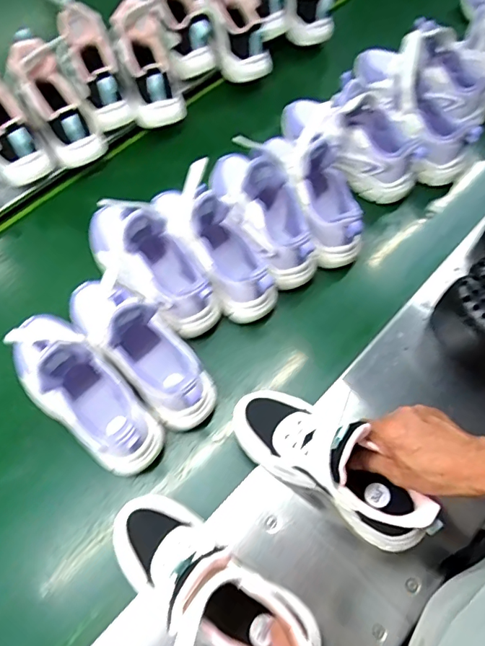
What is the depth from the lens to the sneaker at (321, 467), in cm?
50.1
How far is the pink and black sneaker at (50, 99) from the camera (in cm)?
73.6
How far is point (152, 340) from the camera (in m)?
0.54
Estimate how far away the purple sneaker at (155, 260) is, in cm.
63.3
